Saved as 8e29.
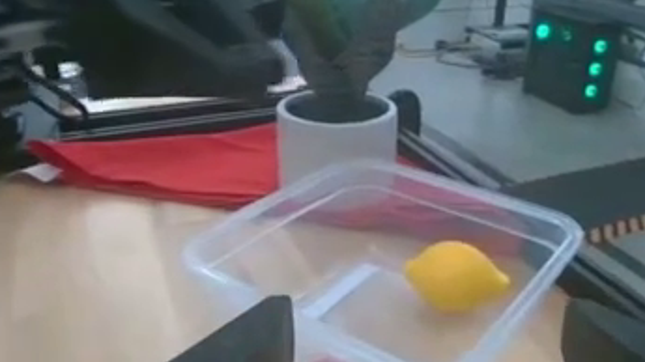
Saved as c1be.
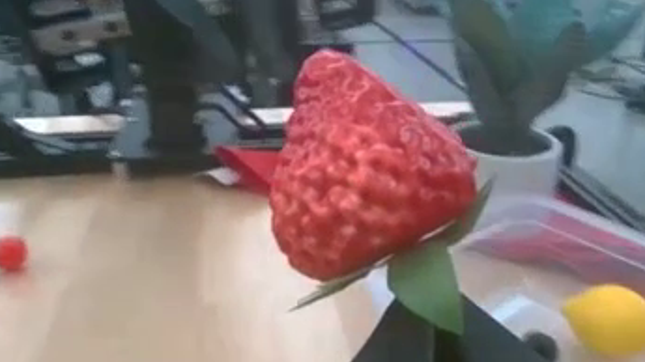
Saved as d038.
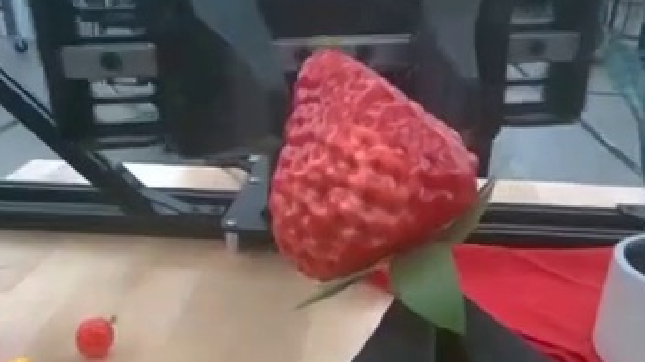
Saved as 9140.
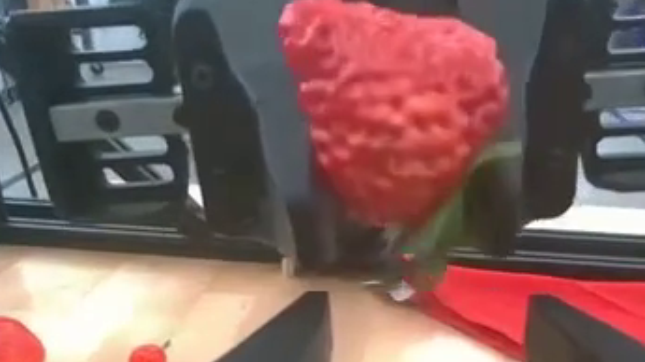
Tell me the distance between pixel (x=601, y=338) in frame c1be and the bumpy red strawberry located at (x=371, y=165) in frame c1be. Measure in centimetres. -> The distance from pixel (x=601, y=338) in frame c1be to the bumpy red strawberry located at (x=371, y=165) in frame c1be is 32.0 cm.
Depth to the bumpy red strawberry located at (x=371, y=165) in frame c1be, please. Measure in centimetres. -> The distance from the camera to the bumpy red strawberry located at (x=371, y=165) in frame c1be is 8.6 cm.
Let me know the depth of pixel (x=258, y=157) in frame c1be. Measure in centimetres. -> As far as I can tell, pixel (x=258, y=157) in frame c1be is 60.4 cm from the camera.
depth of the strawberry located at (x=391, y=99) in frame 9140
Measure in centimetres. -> The camera sees the strawberry located at (x=391, y=99) in frame 9140 at a depth of 8.3 cm.
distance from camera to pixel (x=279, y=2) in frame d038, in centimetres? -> From where the picture was taken, pixel (x=279, y=2) in frame d038 is about 21.0 cm away.
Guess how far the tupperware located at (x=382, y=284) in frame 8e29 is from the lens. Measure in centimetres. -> Looking through the camera, the tupperware located at (x=382, y=284) in frame 8e29 is about 40.0 cm away.
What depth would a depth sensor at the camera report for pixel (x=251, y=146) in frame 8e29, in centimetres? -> The depth of pixel (x=251, y=146) in frame 8e29 is 60.6 cm.
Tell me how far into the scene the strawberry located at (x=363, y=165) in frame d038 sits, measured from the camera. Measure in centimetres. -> Measured from the camera, the strawberry located at (x=363, y=165) in frame d038 is 8.6 cm away.
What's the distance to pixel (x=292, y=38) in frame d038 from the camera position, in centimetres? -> The camera sees pixel (x=292, y=38) in frame d038 at a depth of 20.8 cm.
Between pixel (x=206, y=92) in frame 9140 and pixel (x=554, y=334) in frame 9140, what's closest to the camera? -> Comparing how far pixel (x=206, y=92) in frame 9140 and pixel (x=554, y=334) in frame 9140 are from the camera, the nearer is pixel (x=554, y=334) in frame 9140.
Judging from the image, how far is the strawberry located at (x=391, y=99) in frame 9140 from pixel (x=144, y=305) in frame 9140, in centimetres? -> distance from the strawberry located at (x=391, y=99) in frame 9140 to pixel (x=144, y=305) in frame 9140 is roughly 45.3 cm
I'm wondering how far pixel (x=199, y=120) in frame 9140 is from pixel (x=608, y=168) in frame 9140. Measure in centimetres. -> The segment joining pixel (x=608, y=168) in frame 9140 and pixel (x=199, y=120) in frame 9140 has a length of 11.1 cm.
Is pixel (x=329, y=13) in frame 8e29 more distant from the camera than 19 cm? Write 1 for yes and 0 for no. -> 1
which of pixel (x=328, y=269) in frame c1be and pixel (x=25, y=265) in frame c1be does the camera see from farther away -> From the camera's viewpoint, the farther of pixel (x=328, y=269) in frame c1be and pixel (x=25, y=265) in frame c1be is pixel (x=25, y=265) in frame c1be.
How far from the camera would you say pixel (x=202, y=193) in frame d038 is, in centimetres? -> The depth of pixel (x=202, y=193) in frame d038 is 62.6 cm.
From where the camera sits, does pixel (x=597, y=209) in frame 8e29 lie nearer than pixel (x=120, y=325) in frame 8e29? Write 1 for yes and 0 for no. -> 0
